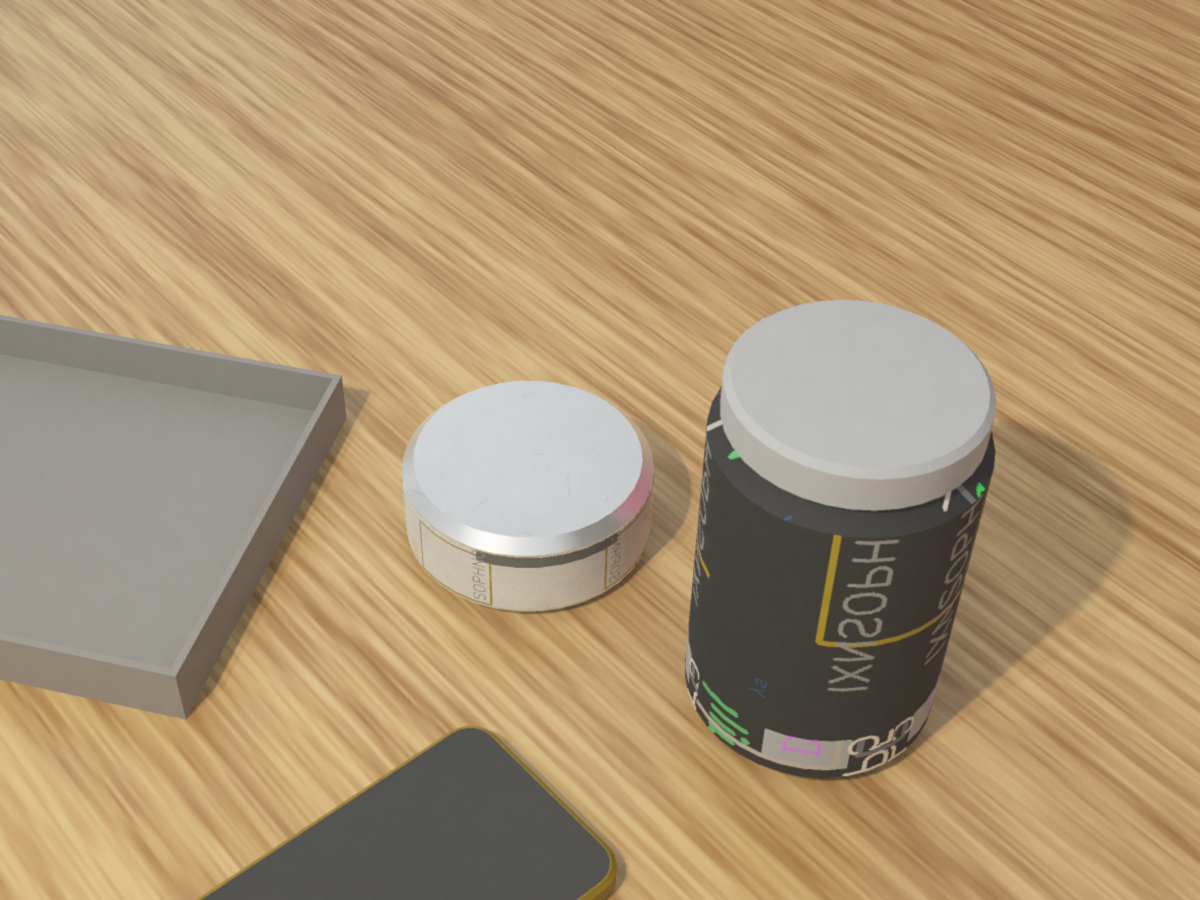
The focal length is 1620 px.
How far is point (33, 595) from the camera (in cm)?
53.7
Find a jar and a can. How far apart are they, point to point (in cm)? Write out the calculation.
Jar: at (835, 533), depth ~ 41.7 cm
Can: at (528, 495), depth ~ 53.2 cm
Offset across the image ~ 8.4 cm
Depth offset = 53.2 - 41.7 = 11.5 cm
Total distance = sqrt(offset across the image**2 + depth offset**2) = sqrt(8.4**2 + 11.5**2) = 14.2 cm
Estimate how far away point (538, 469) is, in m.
0.541
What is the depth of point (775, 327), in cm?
44.7
